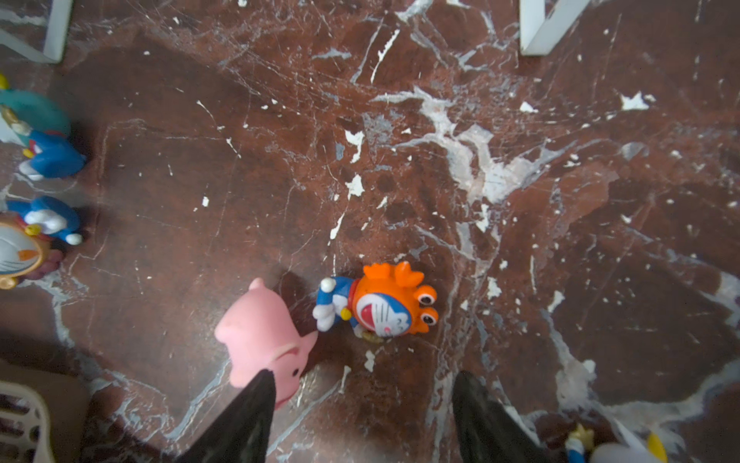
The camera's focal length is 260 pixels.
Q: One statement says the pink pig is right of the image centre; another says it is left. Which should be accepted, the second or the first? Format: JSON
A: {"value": "the second"}
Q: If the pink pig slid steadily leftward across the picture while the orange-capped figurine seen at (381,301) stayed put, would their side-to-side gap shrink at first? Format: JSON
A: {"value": "no"}
